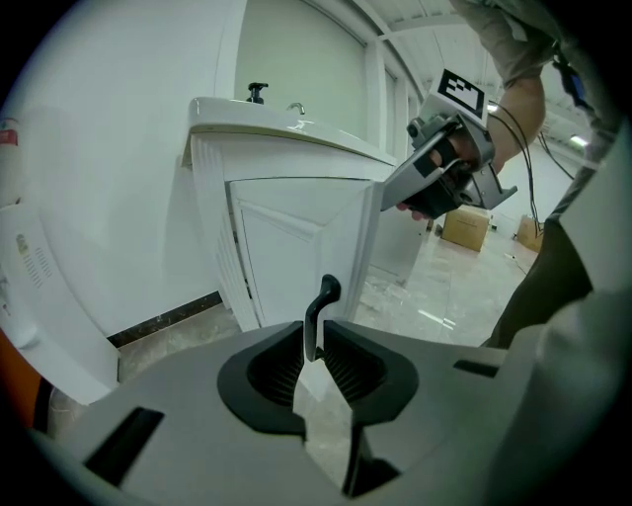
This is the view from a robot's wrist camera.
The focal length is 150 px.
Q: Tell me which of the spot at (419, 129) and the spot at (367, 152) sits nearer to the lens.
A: The spot at (419, 129).
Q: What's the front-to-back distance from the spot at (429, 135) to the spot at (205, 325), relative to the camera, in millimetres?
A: 492 millimeters.
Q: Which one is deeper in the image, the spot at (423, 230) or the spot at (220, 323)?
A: The spot at (220, 323).
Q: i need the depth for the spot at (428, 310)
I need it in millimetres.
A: 740 millimeters.
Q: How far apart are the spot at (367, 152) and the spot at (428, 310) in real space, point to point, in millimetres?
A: 914 millimeters.
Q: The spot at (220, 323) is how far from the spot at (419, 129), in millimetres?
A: 964 millimeters.
